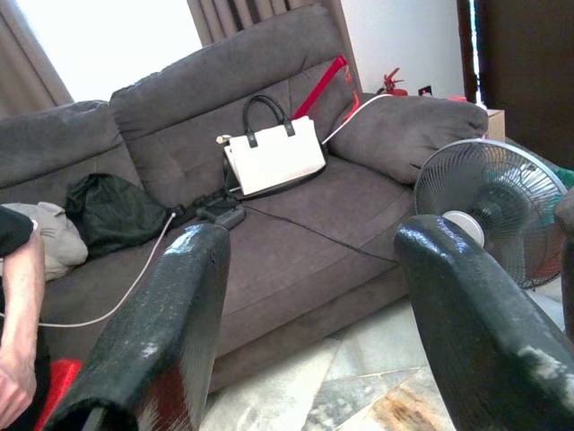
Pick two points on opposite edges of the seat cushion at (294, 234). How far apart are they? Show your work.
Actual size ≈ 32.9 cm
Edges: (274, 196), (329, 300)
Size in pixels = √((329 - 274)² + (300 - 196)²) = 118 px
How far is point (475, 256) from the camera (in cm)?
7.3
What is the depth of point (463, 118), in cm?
90.1
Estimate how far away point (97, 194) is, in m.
1.15
